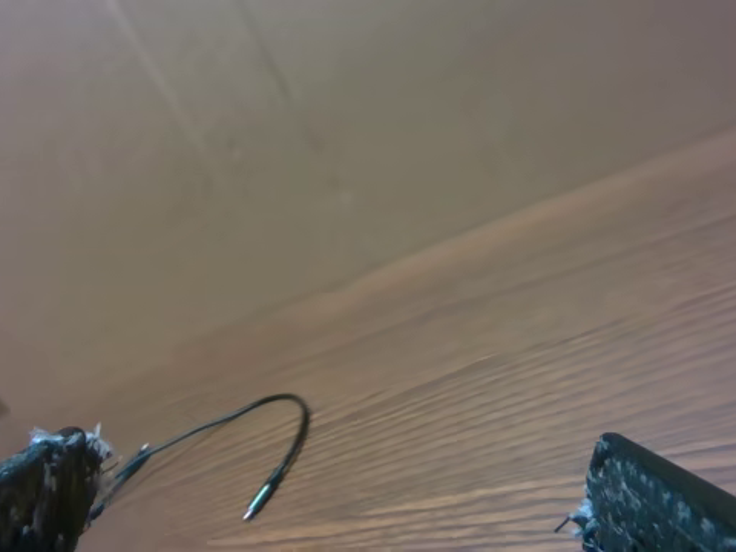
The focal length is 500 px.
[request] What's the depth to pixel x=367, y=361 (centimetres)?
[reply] 48.6
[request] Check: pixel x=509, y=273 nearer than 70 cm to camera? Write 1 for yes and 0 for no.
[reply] 1
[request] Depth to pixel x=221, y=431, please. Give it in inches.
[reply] 19.9
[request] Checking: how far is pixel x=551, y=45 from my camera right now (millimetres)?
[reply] 519
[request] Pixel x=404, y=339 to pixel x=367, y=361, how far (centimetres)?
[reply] 4.1
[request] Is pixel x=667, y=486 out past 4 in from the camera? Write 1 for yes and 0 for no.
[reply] 0
